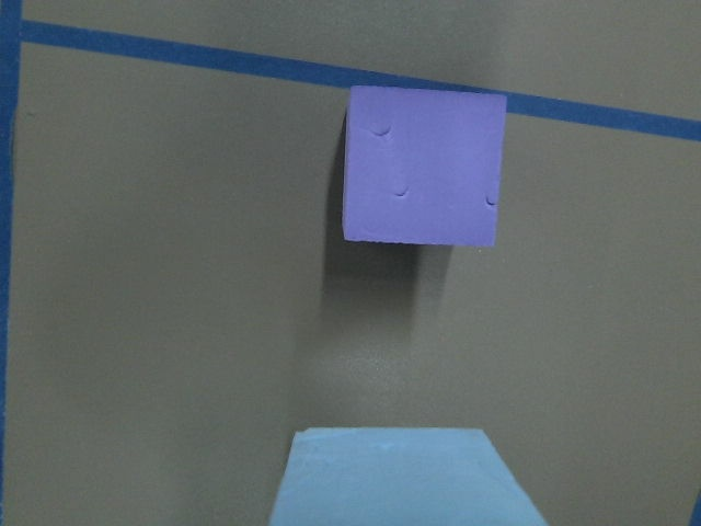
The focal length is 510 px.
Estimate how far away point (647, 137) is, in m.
0.252
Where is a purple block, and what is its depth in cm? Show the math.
Pixel: (422, 147)
Edges: (345, 162), (498, 171)
Size in the image = √((498 − 345)² + (171 − 162)²) = 153 px
Physical size ≈ 5.8 cm
Distance from the camera = focal length × physical size / size in the image = 510 × 5.8 / 153 = 19.3 cm
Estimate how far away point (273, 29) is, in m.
0.231
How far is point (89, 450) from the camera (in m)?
0.265
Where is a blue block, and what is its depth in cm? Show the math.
Pixel: (364, 476)
Edges: (284, 477), (513, 477)
Size in the image = 513 − 284 = 229 px
Physical size ≈ 7.1 cm
Distance from the camera = focal length × physical size / size in the image = 510 × 7.1 / 229 = 15.8 cm
